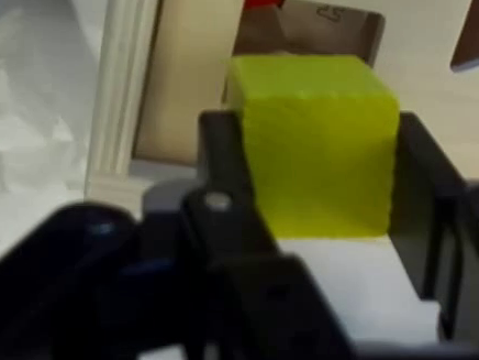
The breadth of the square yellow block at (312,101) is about 2.9 centimetres.
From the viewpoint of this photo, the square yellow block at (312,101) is 15.1 centimetres away.
